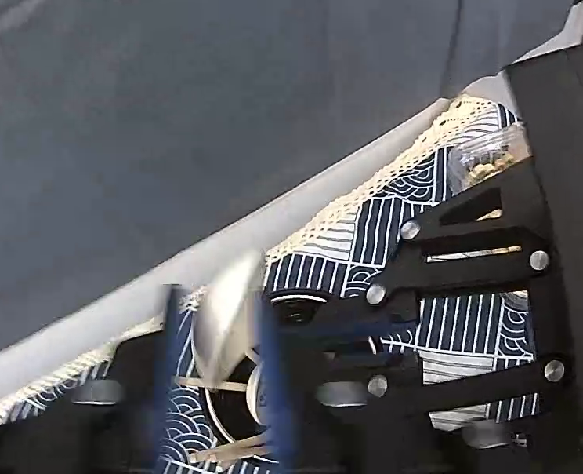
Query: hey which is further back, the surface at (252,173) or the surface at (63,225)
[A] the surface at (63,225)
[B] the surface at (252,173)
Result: B
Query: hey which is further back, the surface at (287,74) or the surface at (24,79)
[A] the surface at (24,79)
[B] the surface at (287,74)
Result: B
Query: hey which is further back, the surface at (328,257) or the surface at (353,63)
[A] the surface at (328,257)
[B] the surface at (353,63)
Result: A
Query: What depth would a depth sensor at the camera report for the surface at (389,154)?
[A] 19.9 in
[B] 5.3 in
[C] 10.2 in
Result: A
